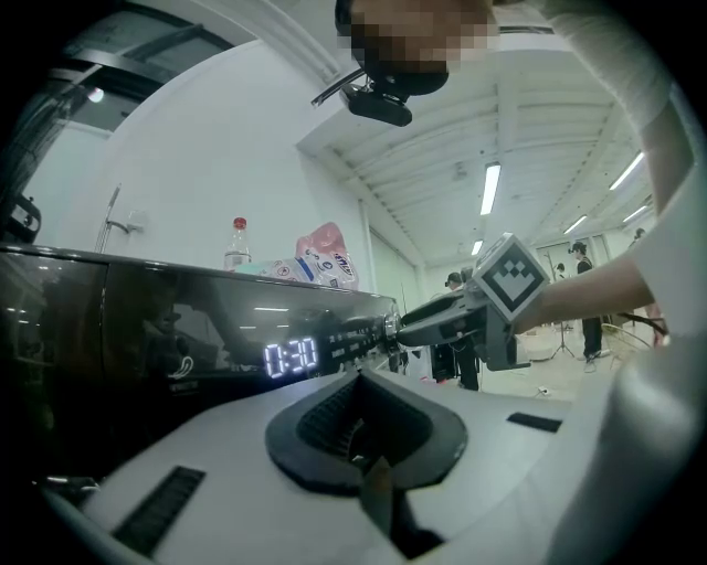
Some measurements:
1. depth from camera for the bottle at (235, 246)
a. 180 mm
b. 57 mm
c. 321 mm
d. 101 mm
c
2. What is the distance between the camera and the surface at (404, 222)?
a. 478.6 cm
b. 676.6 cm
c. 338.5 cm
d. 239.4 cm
c
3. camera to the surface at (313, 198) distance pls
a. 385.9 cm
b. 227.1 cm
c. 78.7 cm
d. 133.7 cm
d
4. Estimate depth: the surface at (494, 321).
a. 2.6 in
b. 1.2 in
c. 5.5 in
c
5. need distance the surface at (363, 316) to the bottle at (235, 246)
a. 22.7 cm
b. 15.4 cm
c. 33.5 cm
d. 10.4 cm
c
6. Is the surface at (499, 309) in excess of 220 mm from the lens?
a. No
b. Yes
a
